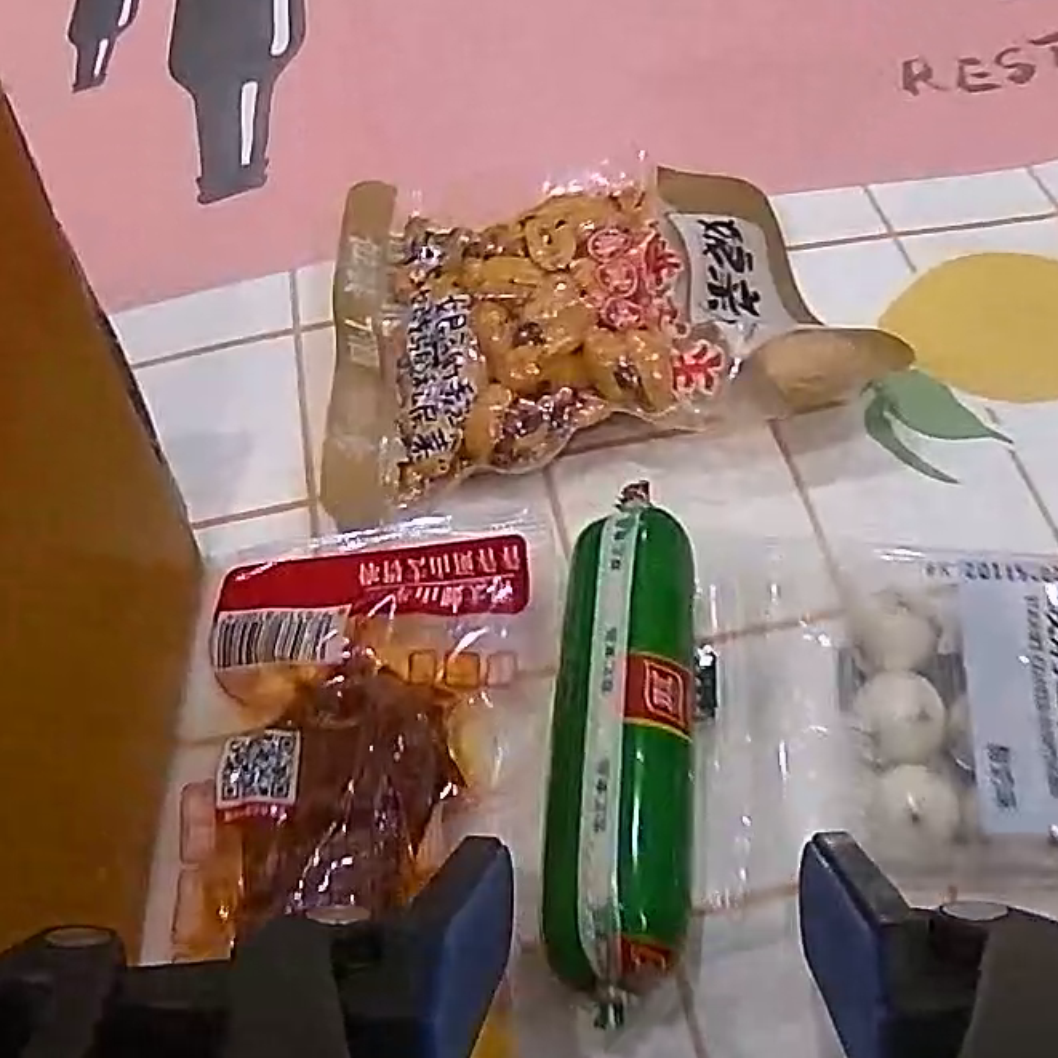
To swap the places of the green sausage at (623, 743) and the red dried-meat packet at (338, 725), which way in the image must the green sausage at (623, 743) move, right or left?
left
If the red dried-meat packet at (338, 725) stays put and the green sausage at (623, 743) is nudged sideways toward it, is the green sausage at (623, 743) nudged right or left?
left
